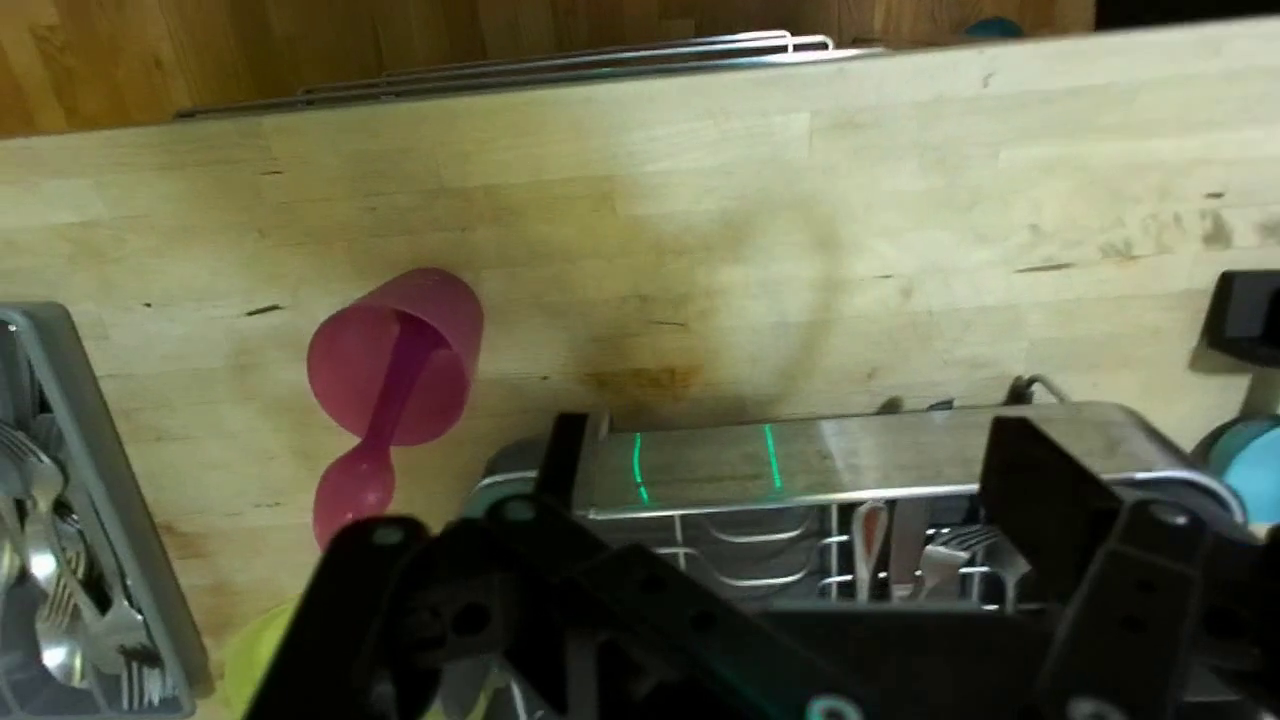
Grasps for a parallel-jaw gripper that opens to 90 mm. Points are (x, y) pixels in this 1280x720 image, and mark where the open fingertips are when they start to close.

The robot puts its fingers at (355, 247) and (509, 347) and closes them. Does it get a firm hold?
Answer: No

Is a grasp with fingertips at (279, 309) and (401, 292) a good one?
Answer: No

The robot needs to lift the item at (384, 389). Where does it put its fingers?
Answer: [[323, 309], [476, 406]]

